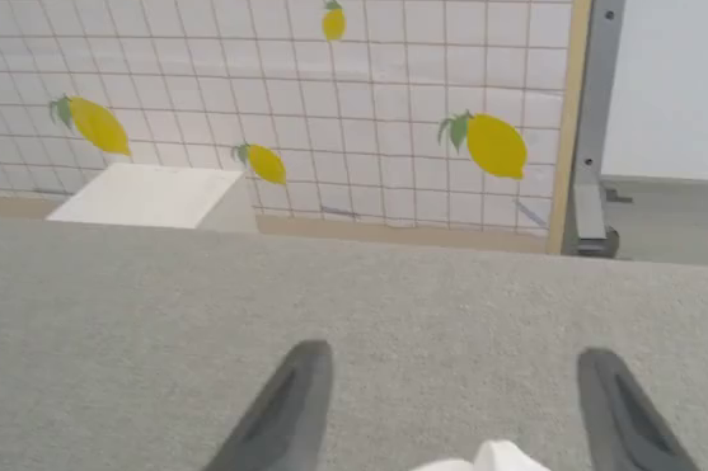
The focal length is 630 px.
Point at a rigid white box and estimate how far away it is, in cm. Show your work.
Position in the image: (150, 196)
Edge pixels: (78, 190), (248, 200)
Size in the image = √((248 − 78)² + (200 − 190)²) = 170 px
True size ≈ 24.9 cm
Depth = focal length × true size ÷ size in the image = 630 × 24.9 ÷ 170 = 92.3 cm
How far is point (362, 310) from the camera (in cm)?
33.0
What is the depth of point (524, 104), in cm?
79.4
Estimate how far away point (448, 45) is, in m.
0.765
